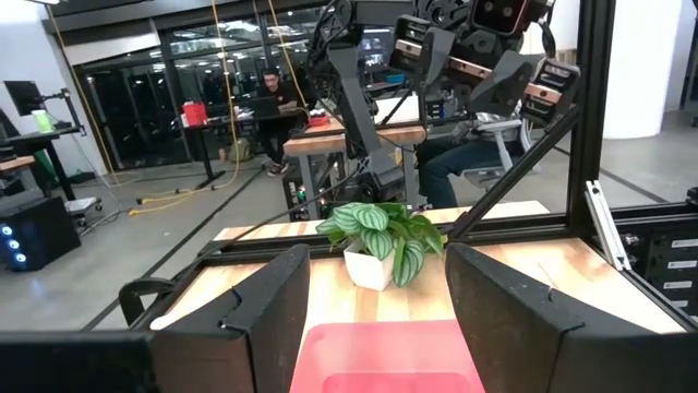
distance from camera to the spot at (664, 63)? A rough figure will do. 3.69 m
distance from camera to the spot at (209, 218)? A rough figure will do. 3.56 m
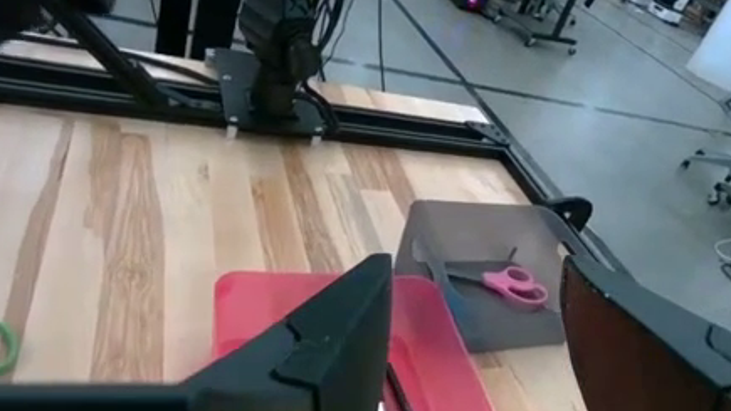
distance from camera to the spot at (175, 36)? A rough figure will do. 1.12 m
distance from camera to the spot at (511, 277)? A rough figure will do. 0.61 m
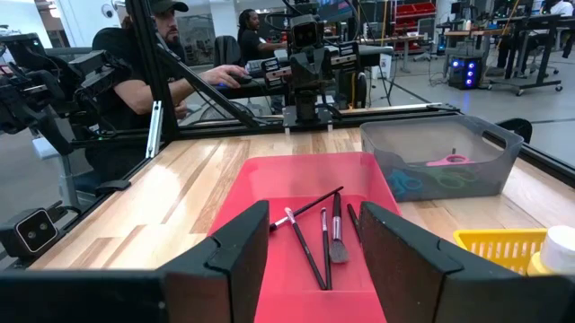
distance from camera to the spot at (520, 30)? A rough figure will do. 4.06 m
distance from camera to the spot at (342, 198)? A rough figure will do. 0.43 m
